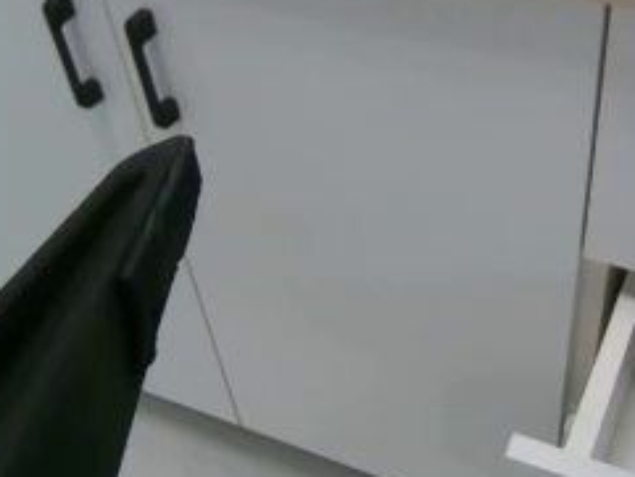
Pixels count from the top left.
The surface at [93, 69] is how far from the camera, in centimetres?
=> roughly 70.9 cm
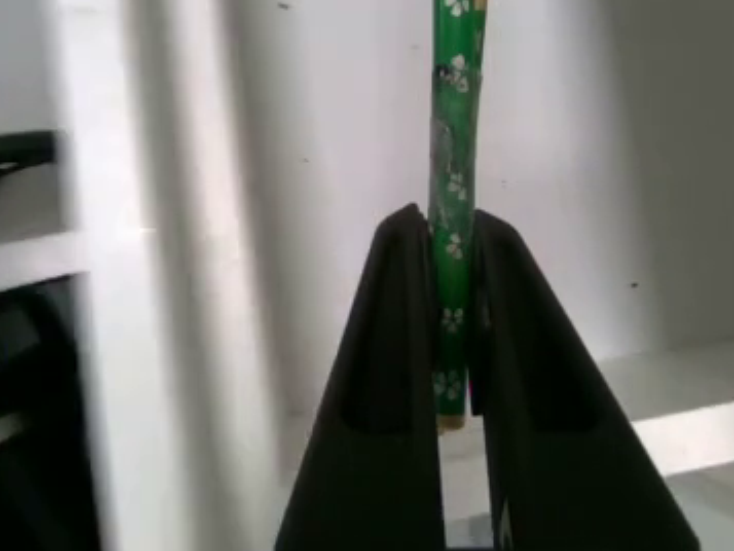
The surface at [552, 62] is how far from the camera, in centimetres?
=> roughly 30.1 cm
